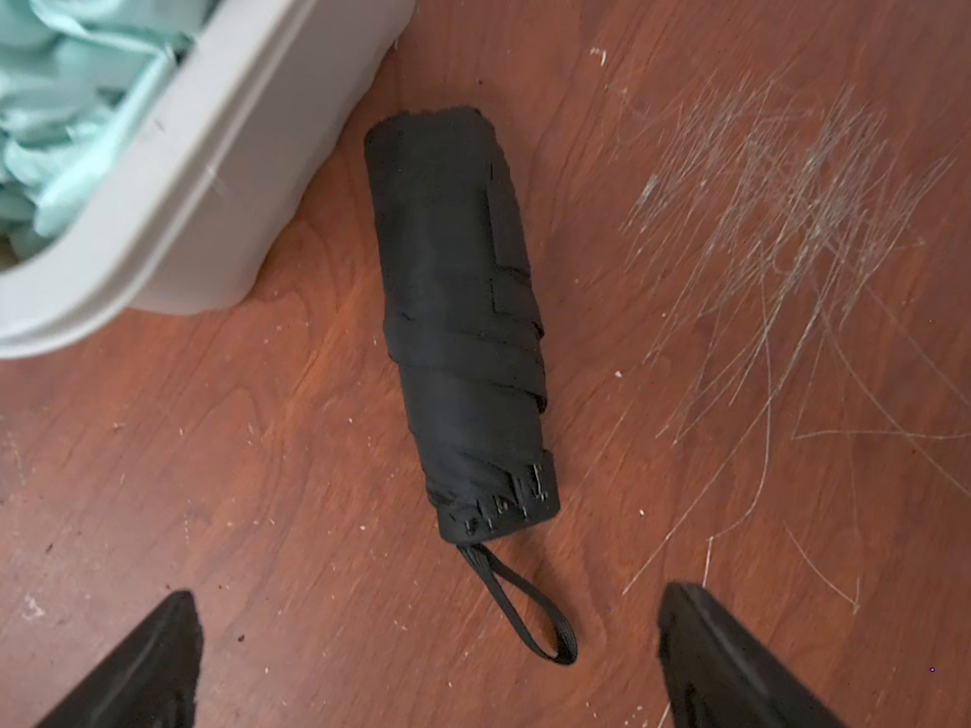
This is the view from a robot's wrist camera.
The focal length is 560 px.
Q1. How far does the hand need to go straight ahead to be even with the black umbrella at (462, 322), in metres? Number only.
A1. 0.116

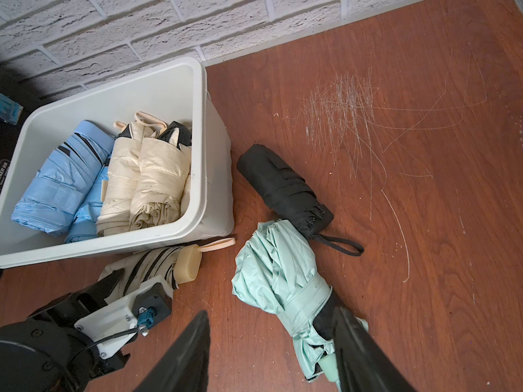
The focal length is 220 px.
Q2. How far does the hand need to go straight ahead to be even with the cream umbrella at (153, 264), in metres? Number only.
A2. 0.182

